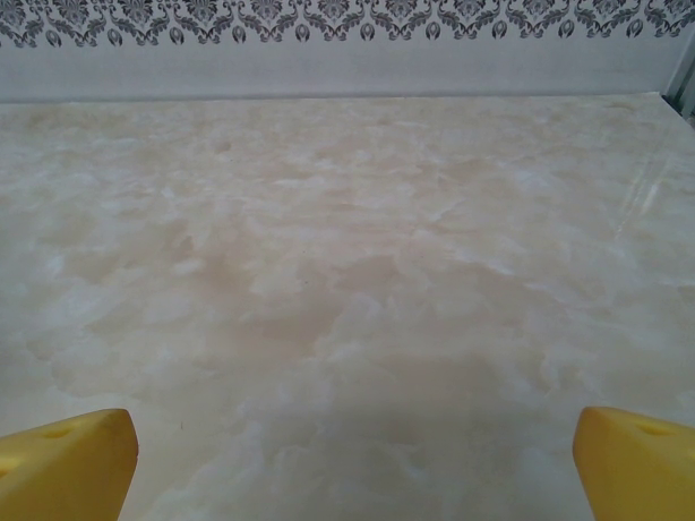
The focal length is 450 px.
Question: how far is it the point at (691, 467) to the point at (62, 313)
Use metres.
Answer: I get 0.264 metres.

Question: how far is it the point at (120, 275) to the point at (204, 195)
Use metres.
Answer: I get 0.080 metres.

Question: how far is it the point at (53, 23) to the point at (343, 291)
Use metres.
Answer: I get 0.400 metres.

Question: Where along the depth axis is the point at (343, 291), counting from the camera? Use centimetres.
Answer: About 23.9 centimetres from the camera.

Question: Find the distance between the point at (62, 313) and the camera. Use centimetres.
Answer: 23.5 centimetres or so.

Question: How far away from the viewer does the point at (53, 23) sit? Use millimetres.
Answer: Roughly 414 millimetres.

